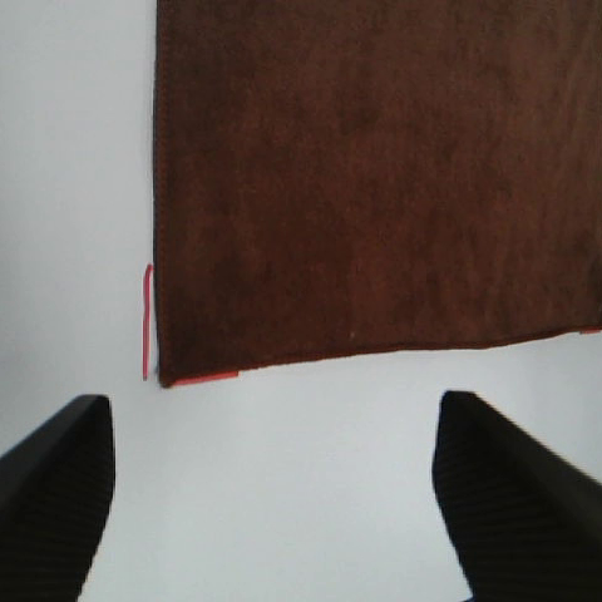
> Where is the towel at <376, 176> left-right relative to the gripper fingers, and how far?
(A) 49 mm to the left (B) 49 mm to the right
B
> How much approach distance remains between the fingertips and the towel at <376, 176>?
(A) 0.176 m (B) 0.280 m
A
